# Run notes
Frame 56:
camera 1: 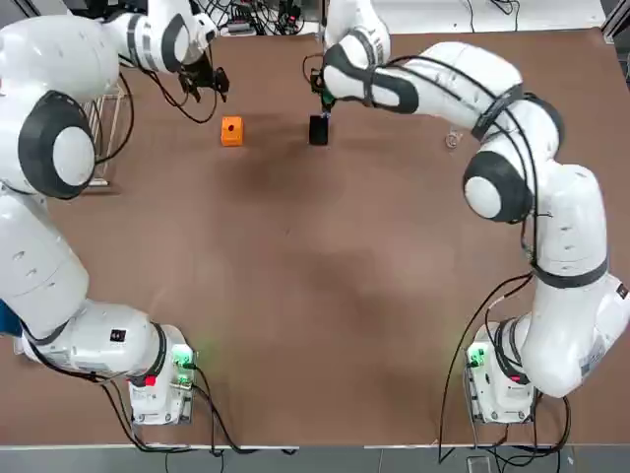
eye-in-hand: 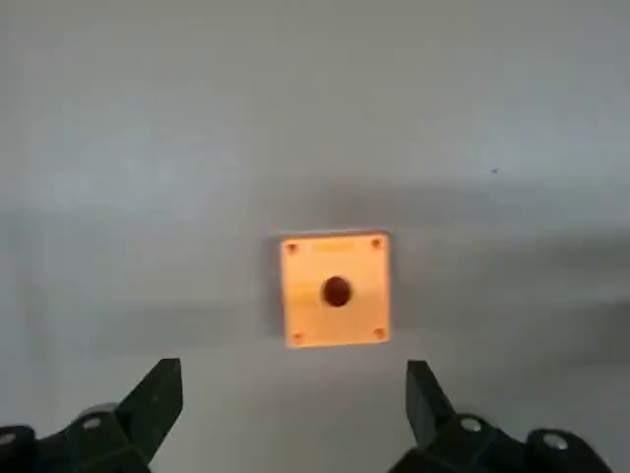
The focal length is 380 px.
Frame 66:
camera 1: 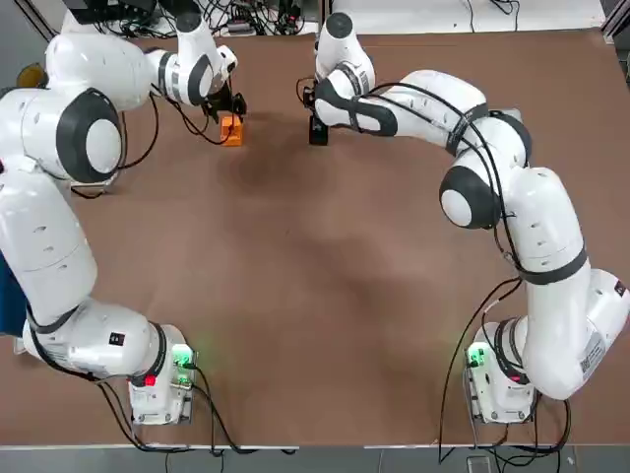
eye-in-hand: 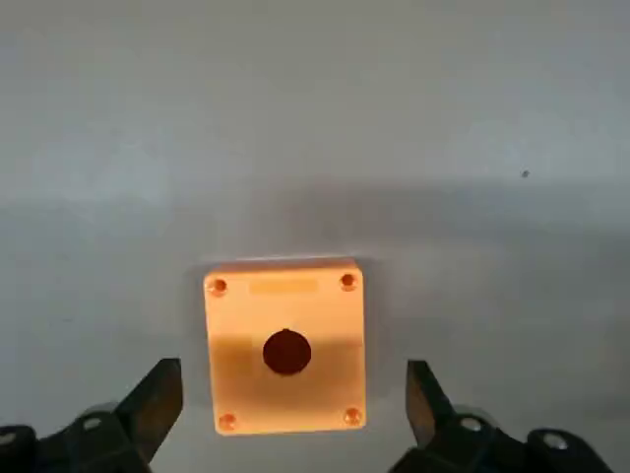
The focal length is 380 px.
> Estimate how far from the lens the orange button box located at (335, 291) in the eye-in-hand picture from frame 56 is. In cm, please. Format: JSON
{"estimate_cm": 26.5}
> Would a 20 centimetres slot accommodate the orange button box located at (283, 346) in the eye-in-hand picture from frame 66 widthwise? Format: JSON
{"estimate": true}
